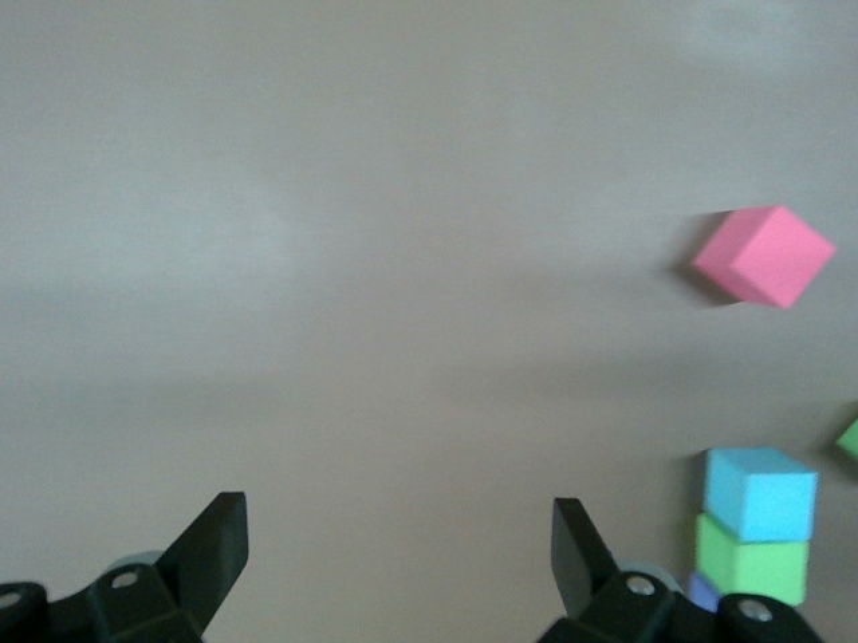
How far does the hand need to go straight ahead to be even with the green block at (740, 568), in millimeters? 260
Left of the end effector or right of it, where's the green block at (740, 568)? right
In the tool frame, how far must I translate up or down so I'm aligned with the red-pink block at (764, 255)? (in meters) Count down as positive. -0.098
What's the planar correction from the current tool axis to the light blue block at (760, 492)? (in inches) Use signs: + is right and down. 11.2, 3.9
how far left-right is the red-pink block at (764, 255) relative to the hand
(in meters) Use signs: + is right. 0.272
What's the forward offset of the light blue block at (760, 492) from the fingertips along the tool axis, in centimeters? 26.0
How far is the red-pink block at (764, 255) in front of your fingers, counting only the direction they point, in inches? 10.0
